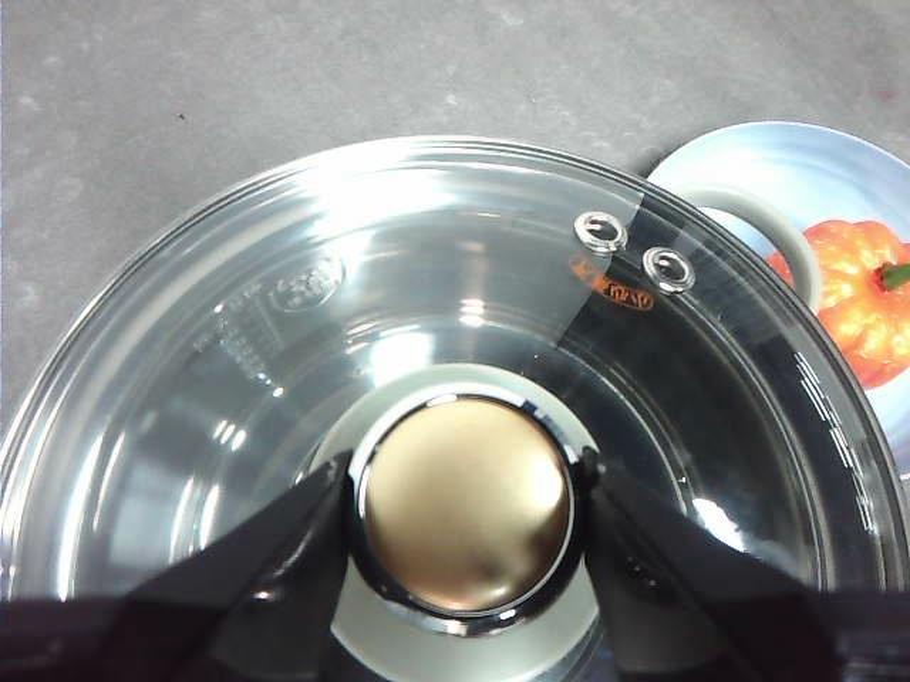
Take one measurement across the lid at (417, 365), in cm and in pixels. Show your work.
Actual span ≈ 22.8 cm
Endpoints: (45, 370), (839, 360)
Span in the image = √((839 − 45)² + (370 − 360)²) = 794 px
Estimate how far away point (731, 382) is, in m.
0.200
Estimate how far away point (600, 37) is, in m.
0.414
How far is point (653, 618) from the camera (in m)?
0.065
